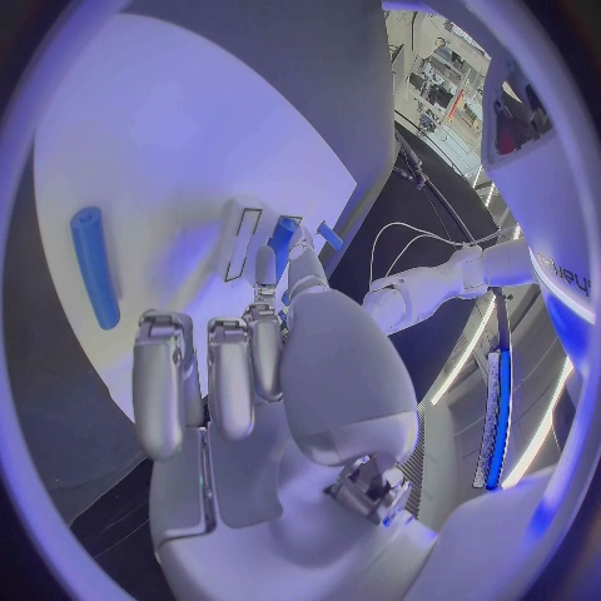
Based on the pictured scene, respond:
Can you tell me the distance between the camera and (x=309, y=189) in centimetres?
17.8

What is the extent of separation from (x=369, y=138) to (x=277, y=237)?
23.9cm

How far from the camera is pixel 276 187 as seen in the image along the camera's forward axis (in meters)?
0.134

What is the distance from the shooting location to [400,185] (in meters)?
0.584

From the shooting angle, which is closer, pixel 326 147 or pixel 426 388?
pixel 326 147

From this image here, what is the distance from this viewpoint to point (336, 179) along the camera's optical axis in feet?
0.709

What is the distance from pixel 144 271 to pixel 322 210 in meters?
0.230

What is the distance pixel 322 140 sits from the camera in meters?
0.142

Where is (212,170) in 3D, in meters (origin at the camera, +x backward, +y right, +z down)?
(-0.081, -0.048, -0.061)

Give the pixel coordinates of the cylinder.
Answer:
[94, 266]

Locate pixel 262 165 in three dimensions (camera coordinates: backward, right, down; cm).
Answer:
(-10.8, -2.3, -7.9)

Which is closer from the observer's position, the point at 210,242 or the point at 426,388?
the point at 210,242

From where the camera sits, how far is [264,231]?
0.139 meters

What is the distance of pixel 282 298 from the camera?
317 mm

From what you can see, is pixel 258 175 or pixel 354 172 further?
pixel 354 172

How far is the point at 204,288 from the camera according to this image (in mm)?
137

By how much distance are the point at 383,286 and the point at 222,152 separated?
1.292 ft

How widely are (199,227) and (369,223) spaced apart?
750 mm
